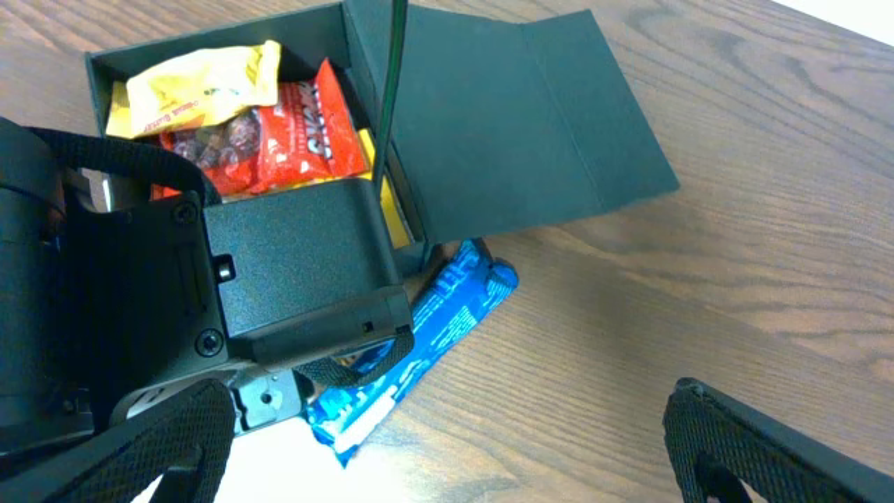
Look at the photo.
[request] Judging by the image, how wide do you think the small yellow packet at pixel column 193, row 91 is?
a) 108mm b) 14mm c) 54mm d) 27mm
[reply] c
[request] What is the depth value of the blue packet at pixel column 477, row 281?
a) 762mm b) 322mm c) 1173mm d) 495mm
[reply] b
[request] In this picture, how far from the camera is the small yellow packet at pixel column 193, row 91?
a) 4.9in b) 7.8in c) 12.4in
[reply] c
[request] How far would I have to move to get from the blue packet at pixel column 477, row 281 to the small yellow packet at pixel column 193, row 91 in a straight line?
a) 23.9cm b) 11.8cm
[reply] a
